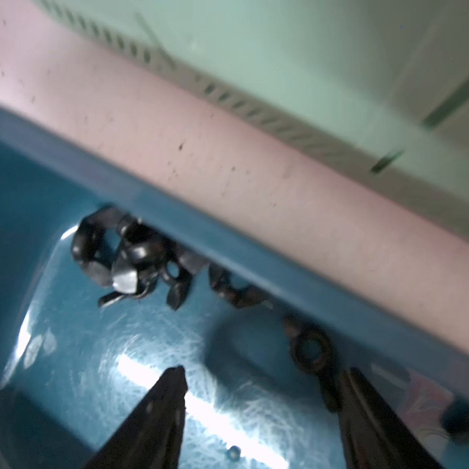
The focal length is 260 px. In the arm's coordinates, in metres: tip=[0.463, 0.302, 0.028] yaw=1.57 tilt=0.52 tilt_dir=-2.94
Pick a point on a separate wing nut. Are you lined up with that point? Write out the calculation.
Separate wing nut: at (311, 353)
Spot straight below the gripper: (272, 369)
Offset right in the picture ≈ 0.016 m
Offset up in the picture ≈ 0.007 m
Picture right, in the arm's axes = (cos(yaw), sin(yaw)) = (cos(1.57), sin(1.57)) = (0.001, 1.000)
Picture up, in the arm's axes = (-sin(yaw), cos(yaw)) = (-1.000, 0.001)
Move = offset right * picture right + offset up * picture up = 0.016 * (0.001, 1.000) + 0.007 * (-1.000, 0.001) = (-0.007, 0.016) m
New position = tip + move = (0.463, 0.302) + (-0.007, 0.016) = (0.456, 0.318) m
Length of the move = sqrt((-0.007)^2 + 0.016^2) = 0.017 m
Lined up (within 0.02 m)? 0.017 < 0.02, so yes
